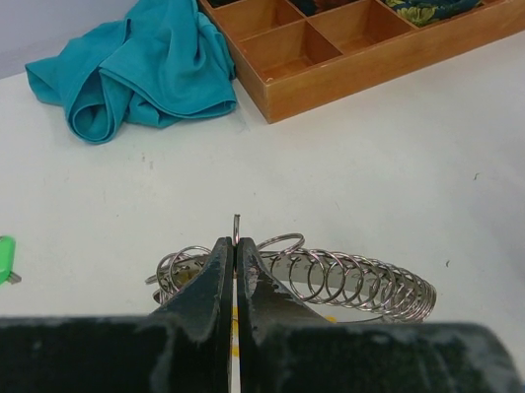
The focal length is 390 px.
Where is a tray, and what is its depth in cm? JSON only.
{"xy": [298, 61], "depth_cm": 45.1}
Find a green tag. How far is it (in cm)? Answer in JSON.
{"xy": [0, 258], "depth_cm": 33.2}
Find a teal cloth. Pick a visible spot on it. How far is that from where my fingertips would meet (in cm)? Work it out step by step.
Where the fingertips would meet: at (235, 246), depth ≈ 14.9 cm
Teal cloth: at (155, 68), depth ≈ 40.1 cm
Forward = object depth - fingertip depth = 40.1 - 14.9 = 25.2 cm
Right of the fingertips ≈ -8.8 cm
Down from the fingertips ≈ -15.3 cm
Total distance = √(forward² + right² + down²) = √(25.2² + (-8.8)² + (-15.3)²) = 30.8 cm
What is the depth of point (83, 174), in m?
0.387
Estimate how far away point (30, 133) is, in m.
0.439
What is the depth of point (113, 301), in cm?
29.8
